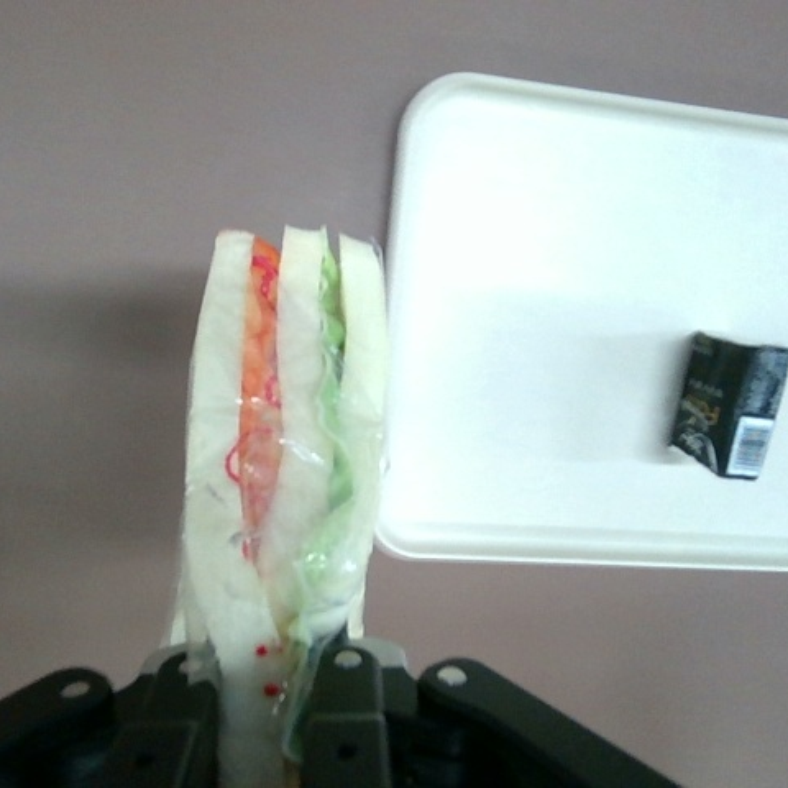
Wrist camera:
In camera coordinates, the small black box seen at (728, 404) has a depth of 33 cm.
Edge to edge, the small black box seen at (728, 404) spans 5 cm.
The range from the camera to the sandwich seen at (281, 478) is 12 cm.
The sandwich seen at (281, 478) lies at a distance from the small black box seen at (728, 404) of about 29 cm.
